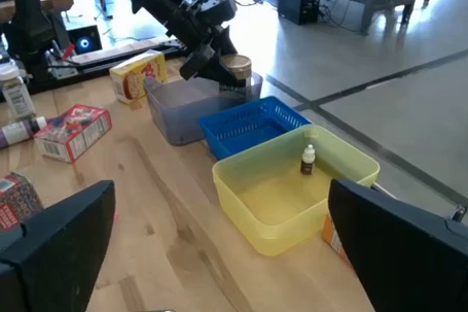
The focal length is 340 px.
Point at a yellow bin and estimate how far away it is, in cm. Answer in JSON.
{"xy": [273, 198], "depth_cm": 47.1}
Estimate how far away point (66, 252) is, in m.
0.074
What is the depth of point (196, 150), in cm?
56.9
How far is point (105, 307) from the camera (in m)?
0.359
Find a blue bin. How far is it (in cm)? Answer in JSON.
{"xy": [252, 123], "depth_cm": 59.2}
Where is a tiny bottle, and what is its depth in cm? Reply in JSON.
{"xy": [309, 152], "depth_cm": 48.4}
